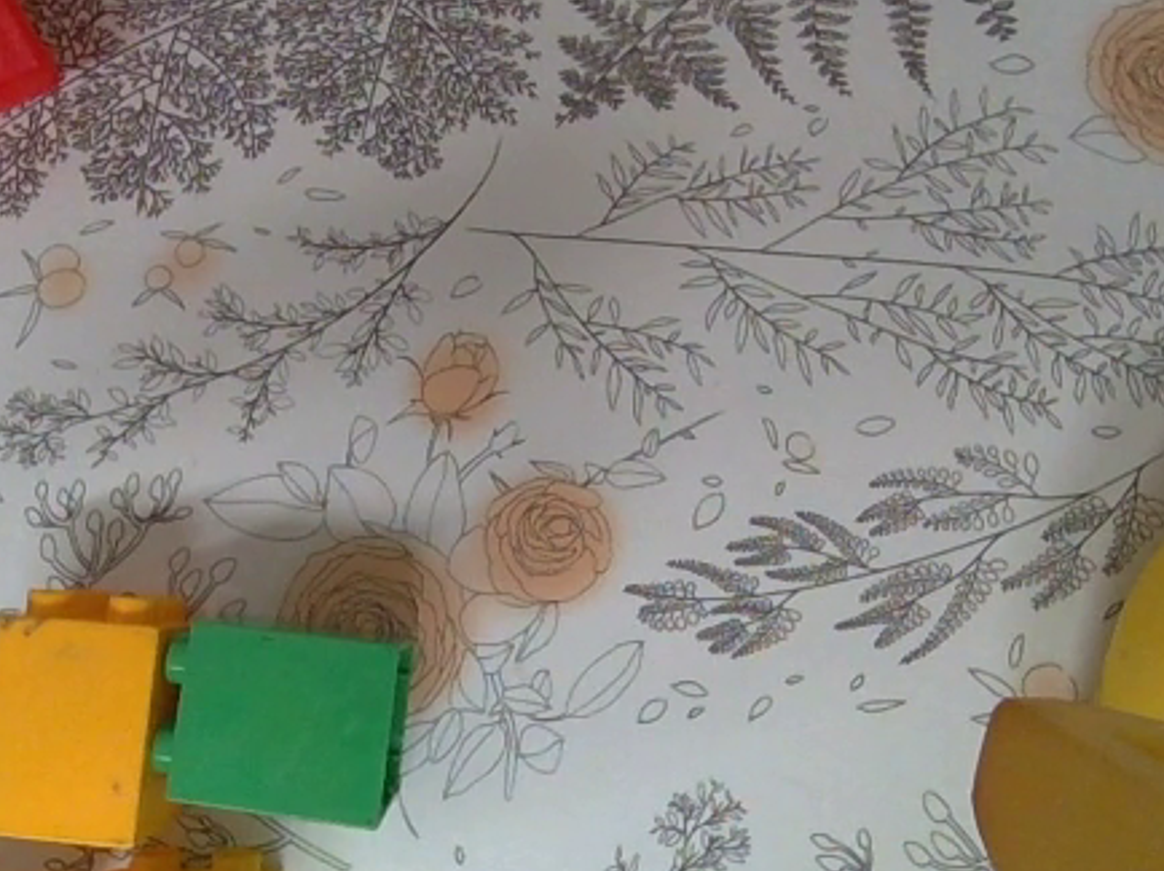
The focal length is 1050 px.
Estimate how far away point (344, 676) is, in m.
0.186
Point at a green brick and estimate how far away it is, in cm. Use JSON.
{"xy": [288, 722], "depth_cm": 18.5}
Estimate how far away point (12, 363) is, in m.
0.235
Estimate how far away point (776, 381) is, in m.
0.223
